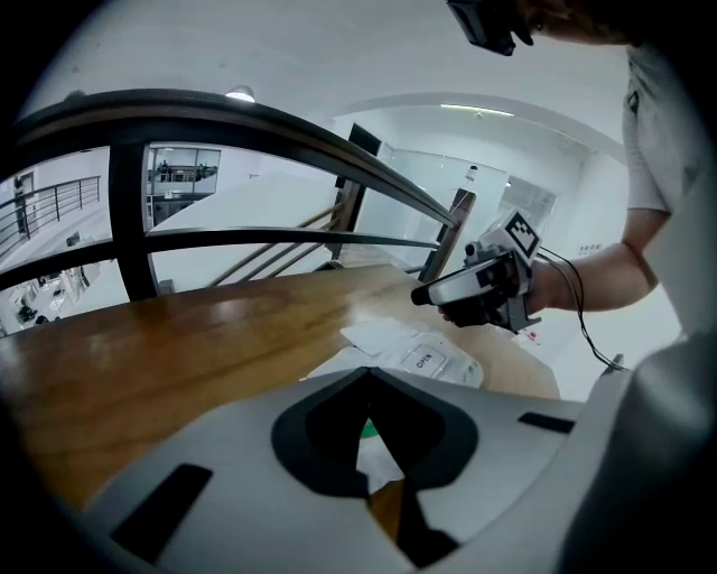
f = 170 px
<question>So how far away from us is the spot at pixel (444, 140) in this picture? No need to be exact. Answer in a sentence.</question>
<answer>The camera sees the spot at pixel (444, 140) at a depth of 251 cm.</answer>
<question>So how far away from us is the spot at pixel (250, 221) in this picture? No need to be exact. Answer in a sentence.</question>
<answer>The camera sees the spot at pixel (250, 221) at a depth of 140 cm.</answer>
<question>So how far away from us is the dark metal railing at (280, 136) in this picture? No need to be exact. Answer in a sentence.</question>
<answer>The camera sees the dark metal railing at (280, 136) at a depth of 22 cm.</answer>
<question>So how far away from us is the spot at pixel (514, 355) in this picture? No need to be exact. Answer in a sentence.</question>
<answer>The camera sees the spot at pixel (514, 355) at a depth of 29 cm.</answer>
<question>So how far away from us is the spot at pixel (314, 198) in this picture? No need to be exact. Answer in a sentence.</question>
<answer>The camera sees the spot at pixel (314, 198) at a depth of 180 cm.</answer>
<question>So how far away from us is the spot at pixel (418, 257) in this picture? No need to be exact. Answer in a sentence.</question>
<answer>The camera sees the spot at pixel (418, 257) at a depth of 356 cm.</answer>
